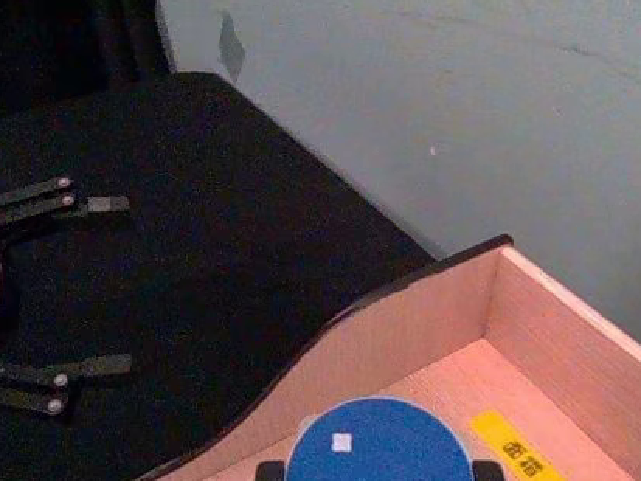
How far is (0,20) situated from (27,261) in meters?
0.40

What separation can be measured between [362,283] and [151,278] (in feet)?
0.51

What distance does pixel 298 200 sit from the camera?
529mm

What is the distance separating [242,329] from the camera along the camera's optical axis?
1.355ft

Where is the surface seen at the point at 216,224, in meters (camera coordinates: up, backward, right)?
(0.013, -0.508, -0.085)

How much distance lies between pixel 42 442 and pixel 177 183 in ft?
0.89

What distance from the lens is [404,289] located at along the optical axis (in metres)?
0.23

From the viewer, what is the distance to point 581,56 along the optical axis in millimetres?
296

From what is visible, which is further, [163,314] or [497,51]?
[163,314]

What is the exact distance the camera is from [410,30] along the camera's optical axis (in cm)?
40.5

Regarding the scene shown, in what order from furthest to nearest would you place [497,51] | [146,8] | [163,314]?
[146,8]
[163,314]
[497,51]

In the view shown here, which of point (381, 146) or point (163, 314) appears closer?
point (163, 314)

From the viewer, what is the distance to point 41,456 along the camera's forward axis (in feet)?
1.12

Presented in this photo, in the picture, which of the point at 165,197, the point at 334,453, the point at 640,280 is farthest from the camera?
the point at 165,197

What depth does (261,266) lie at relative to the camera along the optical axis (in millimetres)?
464

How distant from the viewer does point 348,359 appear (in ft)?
0.78

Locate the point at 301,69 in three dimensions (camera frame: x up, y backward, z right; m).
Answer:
(0.151, -0.559, -0.016)

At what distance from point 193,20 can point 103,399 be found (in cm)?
52.6

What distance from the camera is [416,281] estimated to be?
0.767ft

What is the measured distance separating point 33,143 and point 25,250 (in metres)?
0.18

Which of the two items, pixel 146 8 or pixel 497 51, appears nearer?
pixel 497 51

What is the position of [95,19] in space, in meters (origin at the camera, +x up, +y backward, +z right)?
(0.276, -0.803, -0.281)

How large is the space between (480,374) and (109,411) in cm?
22.4
